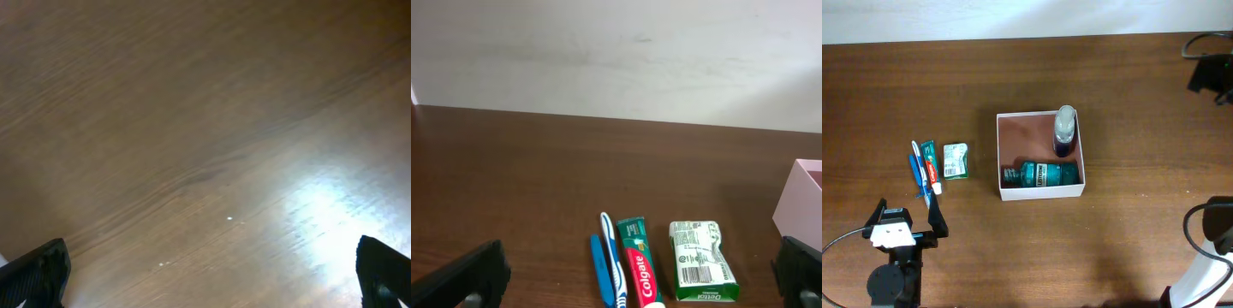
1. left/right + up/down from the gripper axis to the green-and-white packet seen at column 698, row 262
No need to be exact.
2 inches to the right and 5 inches down in the gripper's own frame.
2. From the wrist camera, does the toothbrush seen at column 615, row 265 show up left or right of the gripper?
Should be left.
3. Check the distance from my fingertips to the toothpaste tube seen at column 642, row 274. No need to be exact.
7 inches in a straight line.
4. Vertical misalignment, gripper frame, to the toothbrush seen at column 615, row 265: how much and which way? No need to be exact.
It's 6 inches down.
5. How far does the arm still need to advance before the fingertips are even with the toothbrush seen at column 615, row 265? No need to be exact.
About 5 inches.
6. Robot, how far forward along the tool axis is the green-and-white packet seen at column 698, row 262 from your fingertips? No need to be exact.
About 5 inches.
